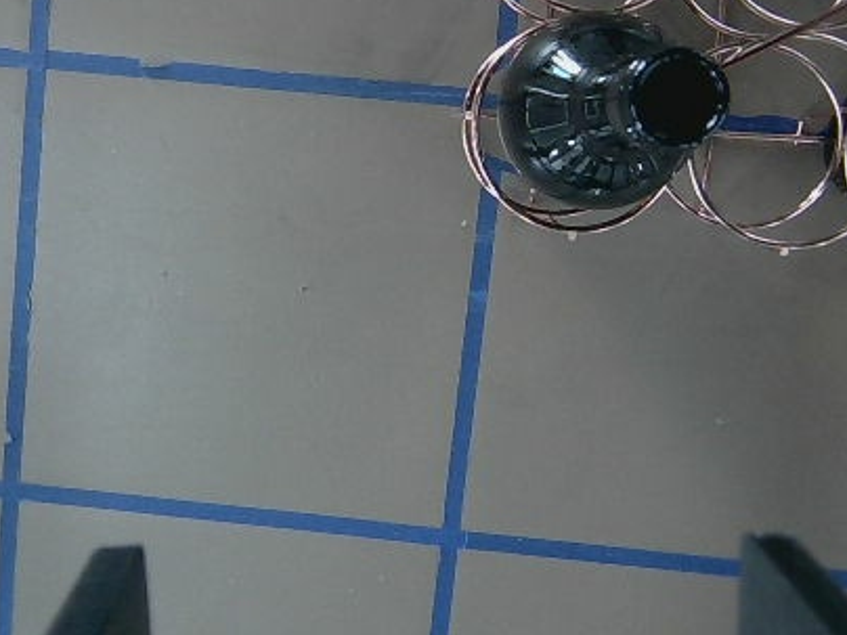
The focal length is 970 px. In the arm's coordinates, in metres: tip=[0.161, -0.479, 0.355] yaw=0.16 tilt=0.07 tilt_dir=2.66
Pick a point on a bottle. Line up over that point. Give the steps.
Bottle: pixel (657, 107)
Where the gripper would land: (427, 278)
Gap right in the image ~ 0.058 m
Gap up in the image ~ 0.078 m
Image right, in the arm's axes = (cos(yaw), sin(yaw)) = (cos(0.16), sin(0.16)) = (0.987, 0.159)
Image up, in the arm's axes = (-sin(yaw), cos(yaw)) = (-0.159, 0.987)
Move = gap right * image right + gap up * image up = 0.058 * (0.987, 0.159) + 0.078 * (-0.159, 0.987) = (0.045, 0.086) m
Goal = tip + move = (0.161, -0.479) + (0.045, 0.086) = (0.206, -0.393) m
Distance to move = sqrt(0.045**2 + 0.086**2) = 0.097 m
Already lined up (within 0.02 m)? 0.097 >= 0.02, so no
